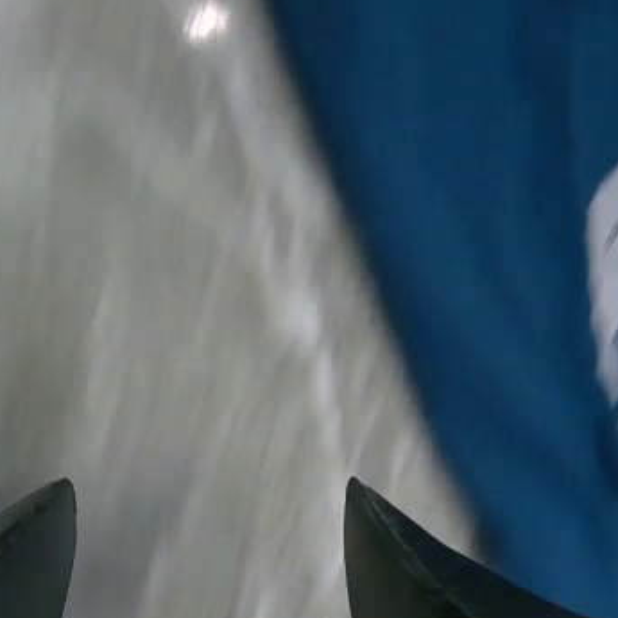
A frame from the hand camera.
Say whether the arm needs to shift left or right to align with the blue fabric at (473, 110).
right

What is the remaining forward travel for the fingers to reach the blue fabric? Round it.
5 inches

